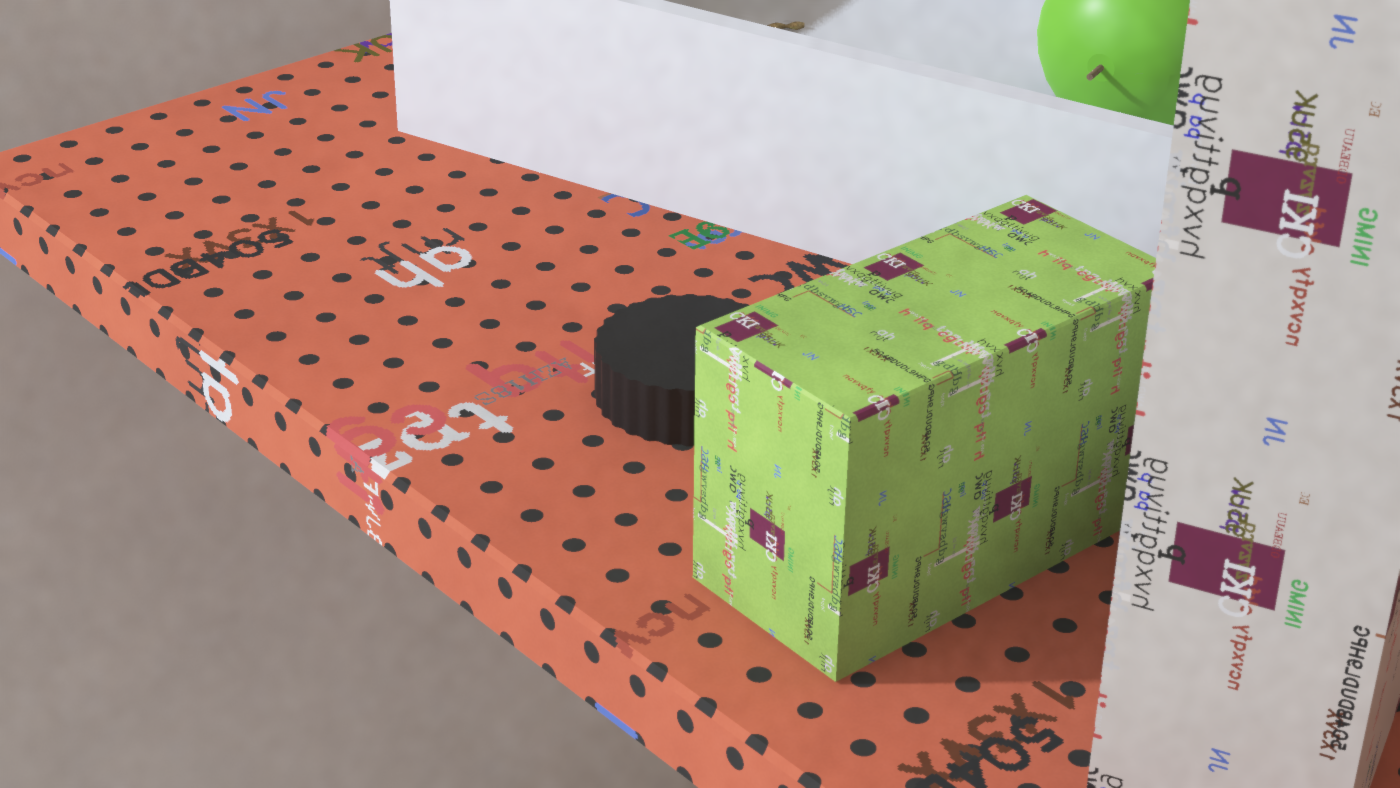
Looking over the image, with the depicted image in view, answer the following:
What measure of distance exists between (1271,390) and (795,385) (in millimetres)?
134

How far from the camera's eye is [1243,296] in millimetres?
461

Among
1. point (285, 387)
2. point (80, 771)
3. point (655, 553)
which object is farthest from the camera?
point (80, 771)

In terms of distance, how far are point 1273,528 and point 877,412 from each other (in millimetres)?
109

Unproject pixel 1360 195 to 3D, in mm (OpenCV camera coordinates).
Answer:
(127, -38, 440)

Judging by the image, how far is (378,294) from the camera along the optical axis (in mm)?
765

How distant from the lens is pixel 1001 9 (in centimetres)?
97.6

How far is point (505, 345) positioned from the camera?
738mm

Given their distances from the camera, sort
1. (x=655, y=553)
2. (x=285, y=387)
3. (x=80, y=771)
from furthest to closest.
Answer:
(x=80, y=771) → (x=285, y=387) → (x=655, y=553)

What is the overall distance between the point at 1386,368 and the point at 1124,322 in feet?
0.51

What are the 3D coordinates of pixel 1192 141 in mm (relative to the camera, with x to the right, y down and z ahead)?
(97, -49, 450)

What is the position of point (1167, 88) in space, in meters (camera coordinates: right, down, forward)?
(0.169, -0.110, 0.830)

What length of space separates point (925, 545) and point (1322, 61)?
0.656 ft

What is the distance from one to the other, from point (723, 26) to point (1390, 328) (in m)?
0.36

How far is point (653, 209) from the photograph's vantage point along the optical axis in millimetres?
820

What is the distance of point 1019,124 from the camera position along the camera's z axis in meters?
0.73

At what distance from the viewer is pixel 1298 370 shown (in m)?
0.46

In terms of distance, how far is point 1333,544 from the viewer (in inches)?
18.86

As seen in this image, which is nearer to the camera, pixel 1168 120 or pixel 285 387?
pixel 285 387

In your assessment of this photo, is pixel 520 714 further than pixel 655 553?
Yes

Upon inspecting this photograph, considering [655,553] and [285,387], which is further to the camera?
[285,387]

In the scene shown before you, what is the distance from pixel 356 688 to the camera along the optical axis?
126.1 centimetres

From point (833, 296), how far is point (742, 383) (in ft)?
0.13
